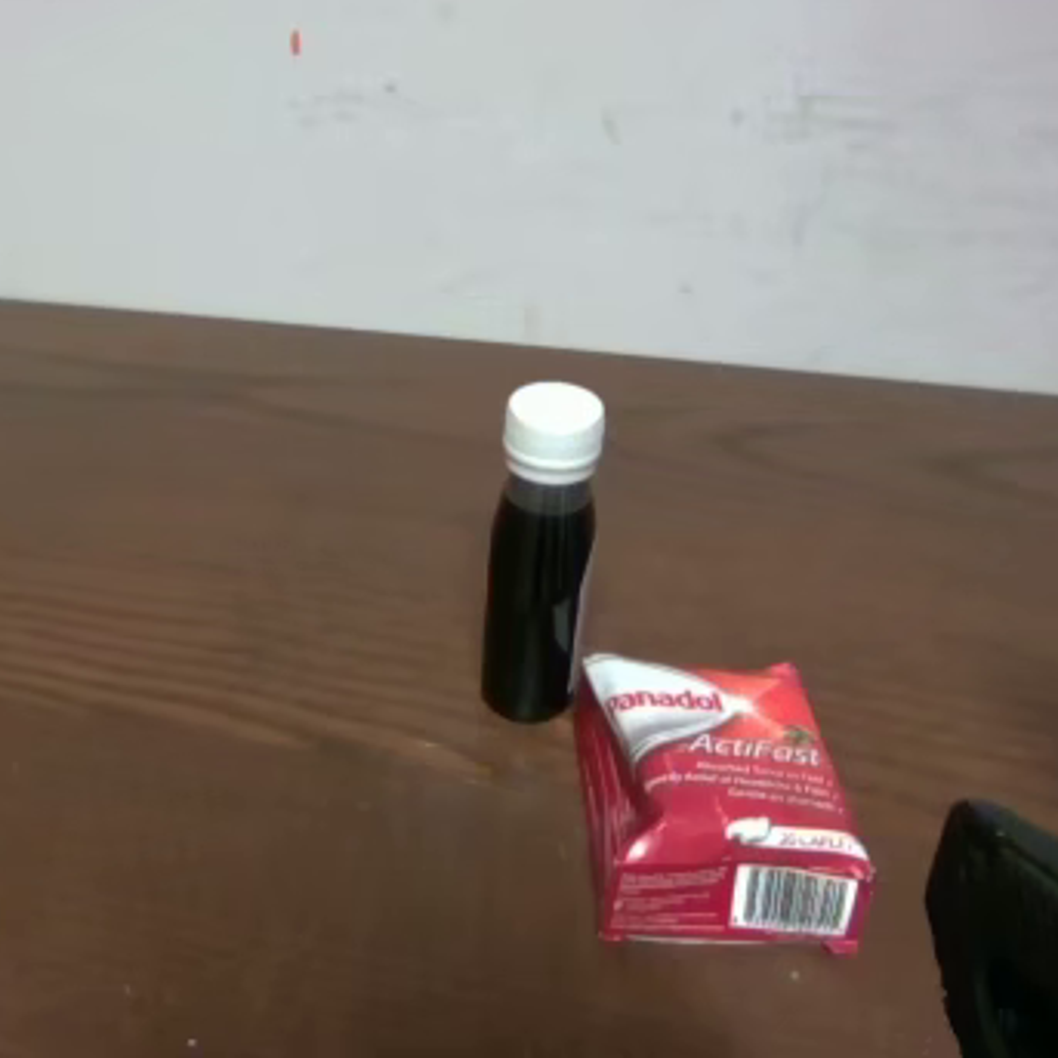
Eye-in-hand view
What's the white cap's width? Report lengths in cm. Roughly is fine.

3

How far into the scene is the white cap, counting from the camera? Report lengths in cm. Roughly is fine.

30

